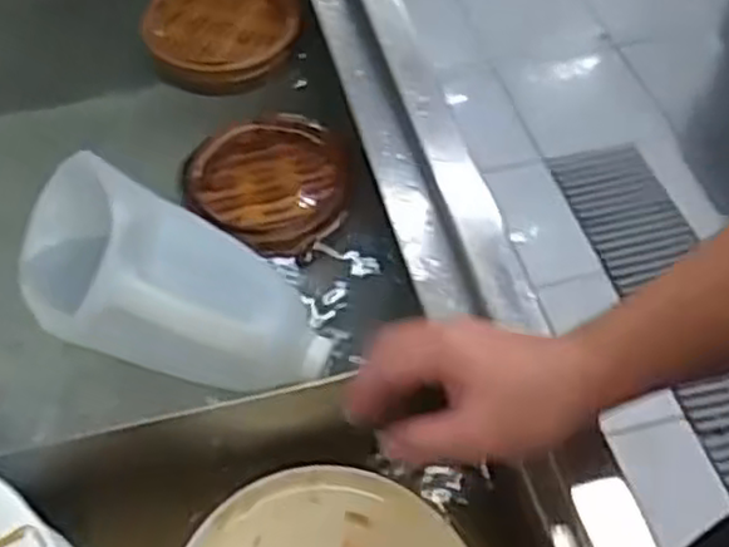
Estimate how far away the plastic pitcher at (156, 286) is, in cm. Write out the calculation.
Edges: (33, 206), (317, 378)
True span ≈ 26.9 cm
Span in pixels = √((317 − 33)² + (378 − 206)²) = 332 px
Focal length ≈ 850 px
Distance from the camera = focal length × true span ÷ span in pixels = 850 × 26.9 ÷ 332 = 68.9 cm
